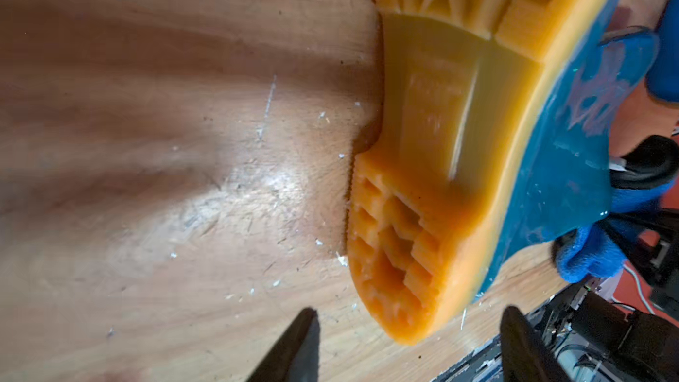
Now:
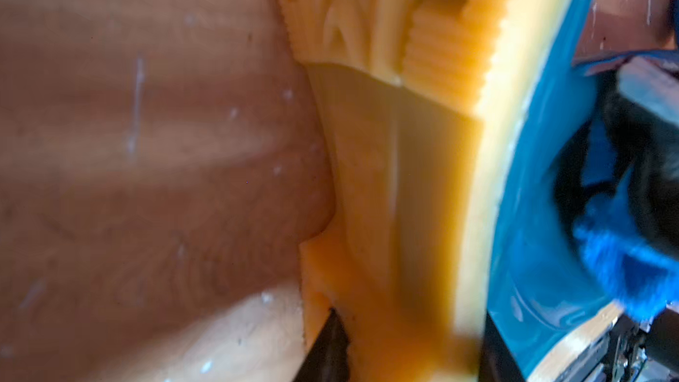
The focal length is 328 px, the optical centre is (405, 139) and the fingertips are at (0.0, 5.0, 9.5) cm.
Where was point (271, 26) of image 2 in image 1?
[356, 55]
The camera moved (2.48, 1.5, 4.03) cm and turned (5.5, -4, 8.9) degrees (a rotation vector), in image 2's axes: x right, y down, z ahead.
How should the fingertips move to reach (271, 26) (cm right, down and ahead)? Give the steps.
Match in image 1: (356, 55)
Lens distortion: small
Without the rotation = (356, 55) rotated by (-5.5, 4, -8.9) degrees = (370, 95)
Disparity in x = 370 - 271 = 99 px
Pixels from centre = 370 - 405 = -35 px
Depth = (focal length * move right - pixels from centre * move ahead) / disparity = (328 * 2.48 - (-35) * 4.03) / 99 = (813.44 - (-141.05)) / 99 = 954.49 / 99 = 9.6 cm
Right of the camera: about -4.0 cm
Down from the camera: about -3.1 cm
From the fingertips = (right, down, depth) - fingertips = (-4.0, -3.1, 9.6) - (0.0, 5.0, 9.5) = (-4.0, -8.1, 0.1) cm
Between the fingers? no
